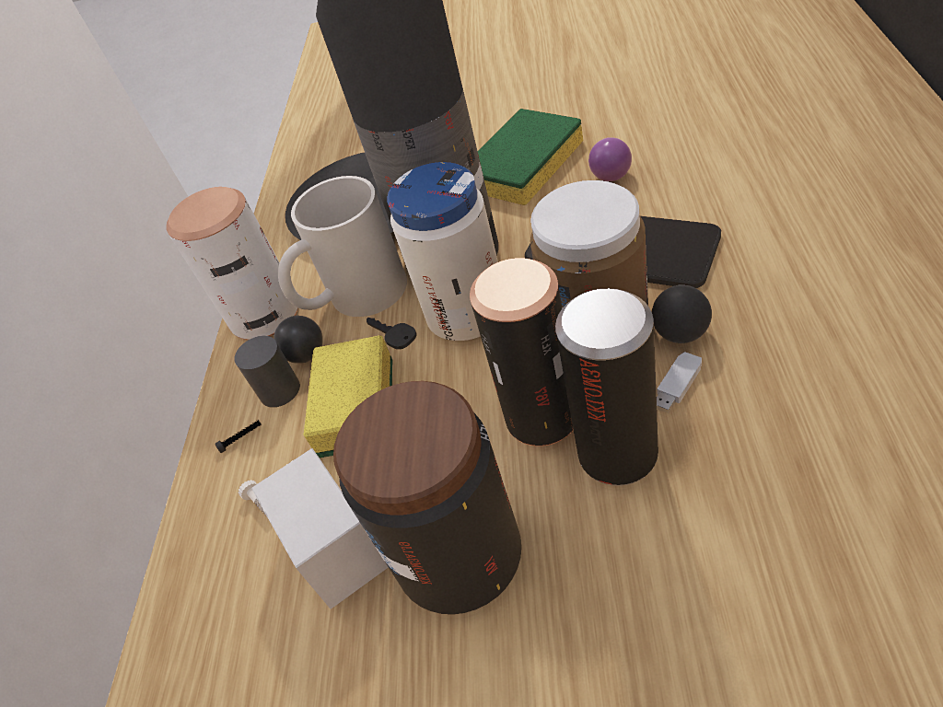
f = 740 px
**Question:** Please give distance of pixel (763, 253) from the mug at (344, 249).
**Answer:** The distance is about 34 cm.

**Question:** Which is further off, pixel (486, 99) or the jar at (429, 495)?
**Answer:** I'd go with pixel (486, 99).

**Question:** closer one? the mug at (344, 249) / pixel (633, 262)
**Answer:** Pixel (633, 262) is closer.

